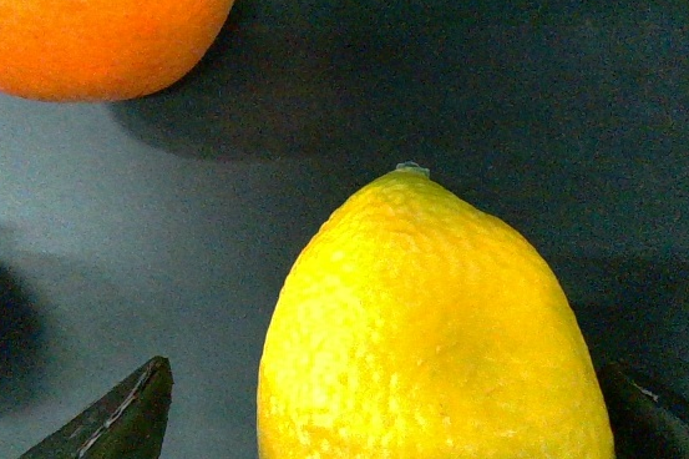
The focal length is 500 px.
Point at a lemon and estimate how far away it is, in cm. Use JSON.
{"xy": [434, 373], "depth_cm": 6.9}
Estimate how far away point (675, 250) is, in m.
0.120
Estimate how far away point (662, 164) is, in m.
0.122
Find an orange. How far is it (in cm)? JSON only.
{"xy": [80, 24], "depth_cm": 9.3}
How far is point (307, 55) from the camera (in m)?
0.144
